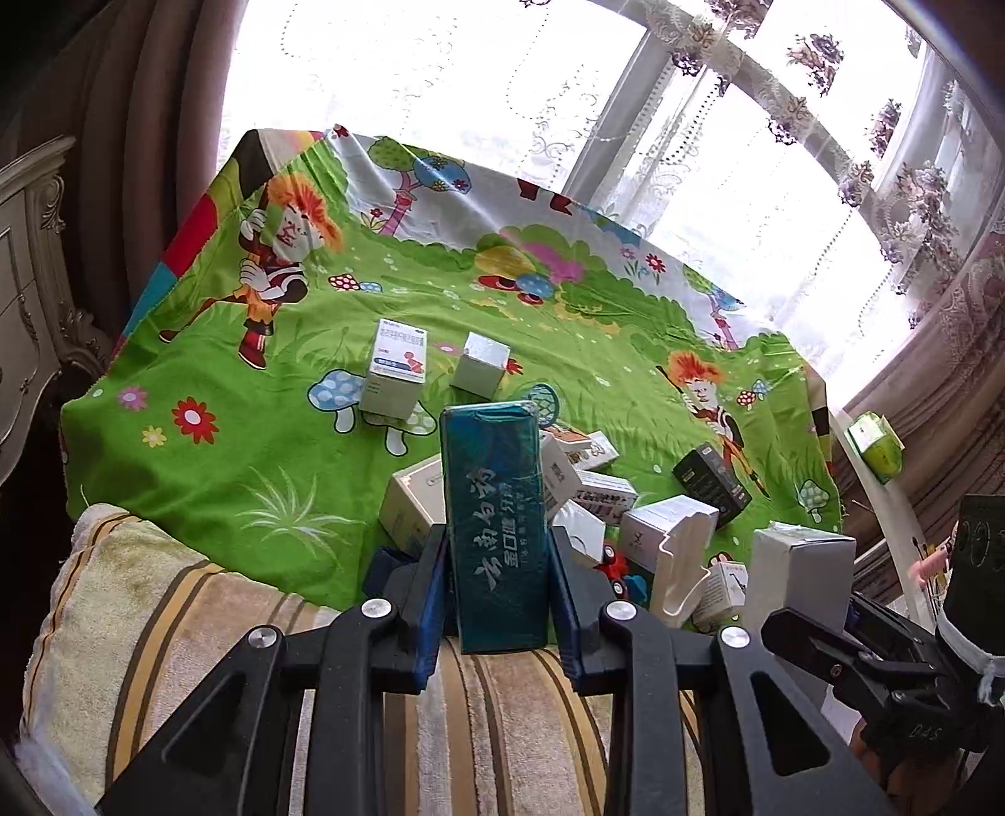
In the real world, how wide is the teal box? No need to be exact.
About 25 mm
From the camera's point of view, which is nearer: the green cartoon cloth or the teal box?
The teal box
